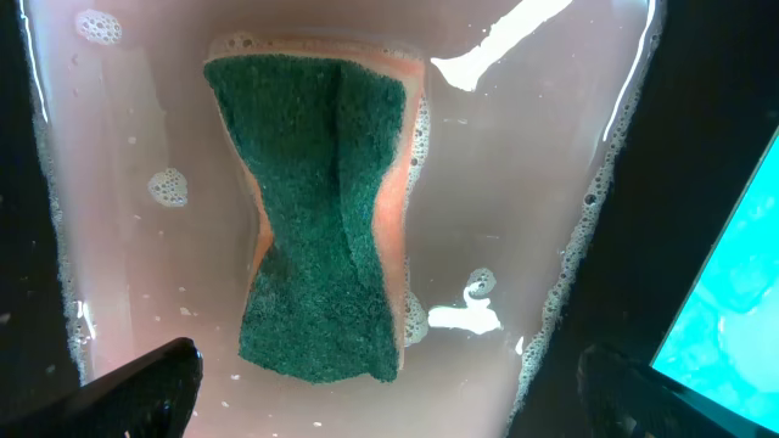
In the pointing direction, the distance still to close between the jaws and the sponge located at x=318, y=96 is 2.0 cm.
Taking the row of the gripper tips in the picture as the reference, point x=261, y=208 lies above it.
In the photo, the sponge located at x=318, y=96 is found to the left of the gripper.
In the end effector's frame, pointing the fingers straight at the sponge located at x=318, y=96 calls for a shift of 1.5 cm left and 5.8 cm up.
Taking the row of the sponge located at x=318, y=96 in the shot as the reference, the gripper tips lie below it.
